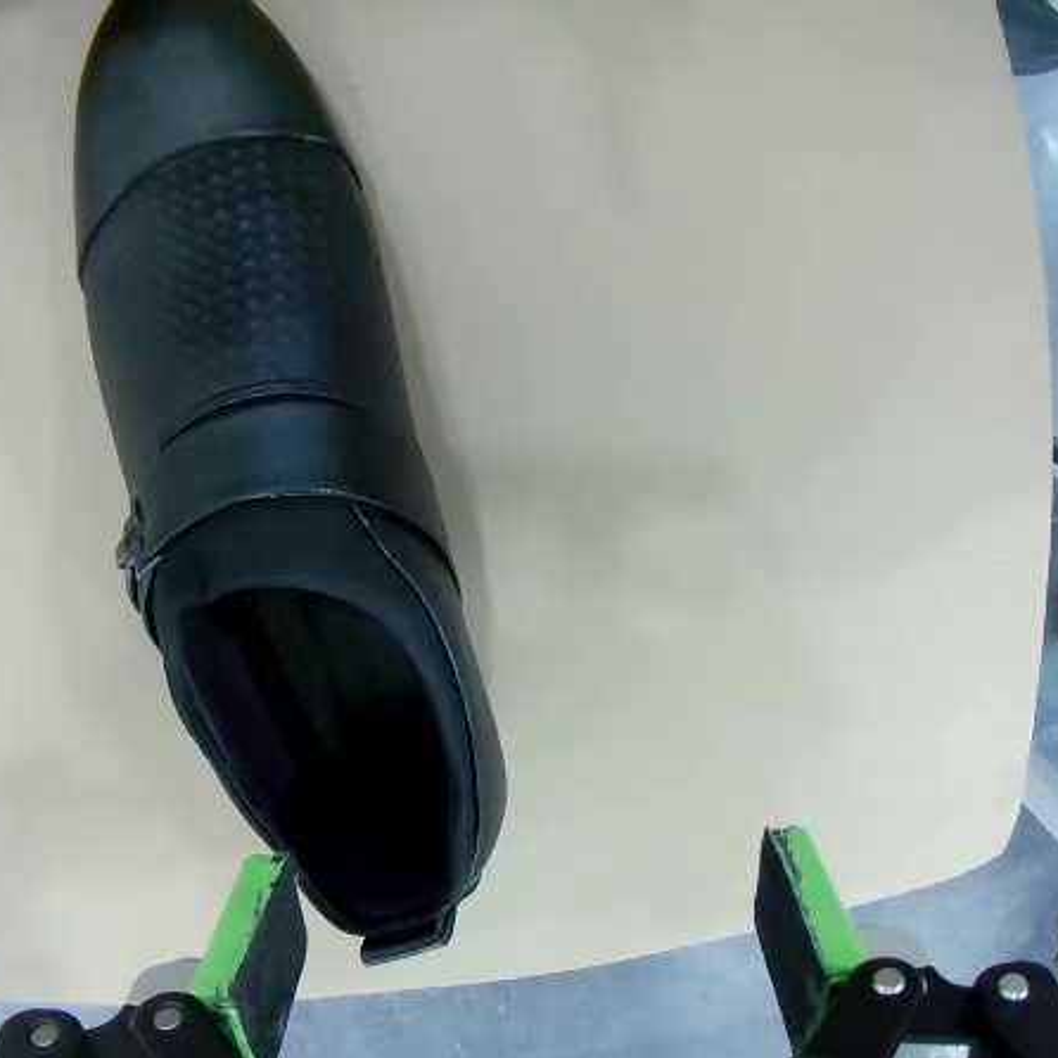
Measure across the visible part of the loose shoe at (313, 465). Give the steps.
Physical size ≈ 6.9 cm
Edges: (130, 510), (418, 440)
Size in pixels = √((418 − 130)² + (510 − 440)²) = 296 px
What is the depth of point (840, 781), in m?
0.303
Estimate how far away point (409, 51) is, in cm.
21.8
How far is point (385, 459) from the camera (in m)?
0.185
